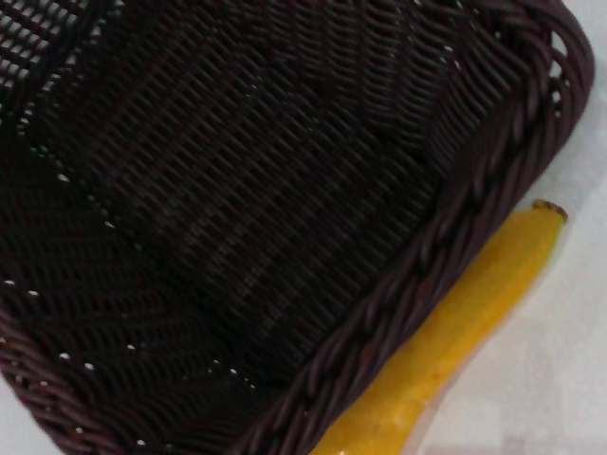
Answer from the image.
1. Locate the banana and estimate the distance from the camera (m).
x=455, y=332, 0.21m
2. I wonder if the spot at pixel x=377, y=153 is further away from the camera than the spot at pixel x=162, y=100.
No
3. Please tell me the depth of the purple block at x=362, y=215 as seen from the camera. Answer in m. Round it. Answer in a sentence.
I can't see the purple block here.
